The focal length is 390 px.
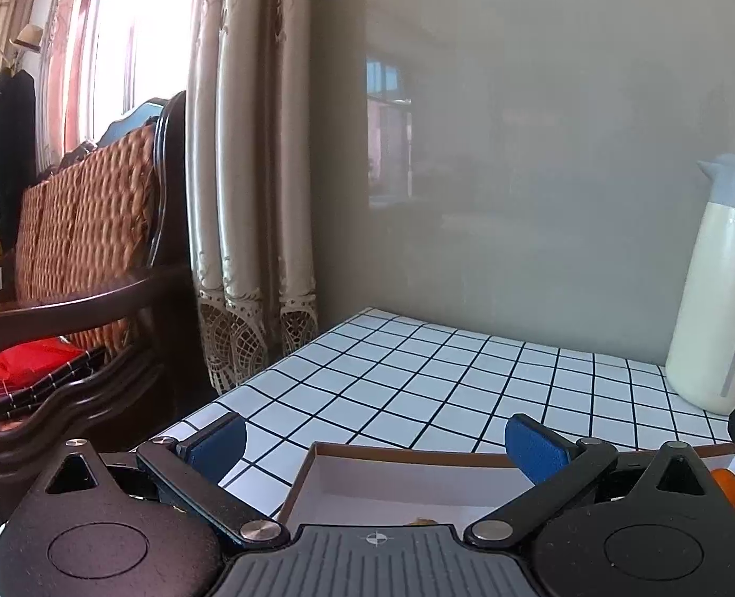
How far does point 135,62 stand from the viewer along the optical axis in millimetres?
999

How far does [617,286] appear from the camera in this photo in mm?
428

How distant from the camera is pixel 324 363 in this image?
0.440m

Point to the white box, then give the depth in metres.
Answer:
(409, 472), 0.226 metres

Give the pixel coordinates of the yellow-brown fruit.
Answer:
(422,521)

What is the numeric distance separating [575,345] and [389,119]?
40.7 cm

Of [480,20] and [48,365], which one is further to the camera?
[48,365]

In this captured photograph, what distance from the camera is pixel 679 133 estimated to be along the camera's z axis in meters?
0.337

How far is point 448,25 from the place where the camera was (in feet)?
1.469

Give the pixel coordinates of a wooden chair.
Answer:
(71, 285)

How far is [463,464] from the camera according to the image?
0.221 meters

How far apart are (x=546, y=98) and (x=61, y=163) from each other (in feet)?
5.036

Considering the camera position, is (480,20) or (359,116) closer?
(480,20)

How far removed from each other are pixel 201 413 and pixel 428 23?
1.862 feet

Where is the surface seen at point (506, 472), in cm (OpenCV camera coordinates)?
(8.6, 10.7, 21.7)

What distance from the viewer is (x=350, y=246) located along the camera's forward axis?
619mm

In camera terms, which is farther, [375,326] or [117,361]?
[117,361]

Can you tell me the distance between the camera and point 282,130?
520mm

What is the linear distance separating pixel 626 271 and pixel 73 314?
2.440ft

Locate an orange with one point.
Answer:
(727, 485)

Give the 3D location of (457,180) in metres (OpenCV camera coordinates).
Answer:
(0.120, -0.160, 0.507)
